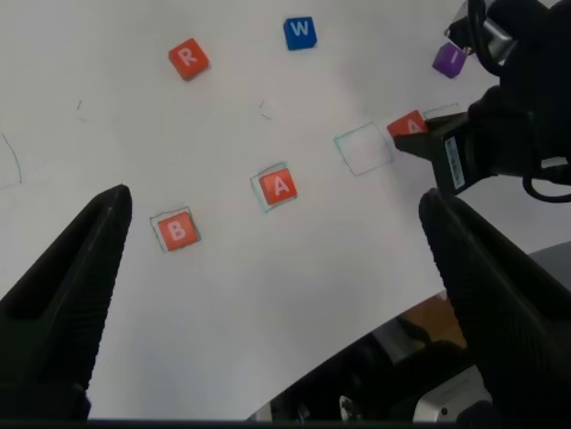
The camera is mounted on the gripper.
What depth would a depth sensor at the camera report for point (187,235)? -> 14.2in
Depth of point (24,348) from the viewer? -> 2.8in
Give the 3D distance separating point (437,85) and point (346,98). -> 4.9in
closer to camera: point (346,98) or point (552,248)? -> Point (346,98)
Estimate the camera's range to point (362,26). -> 18.2in
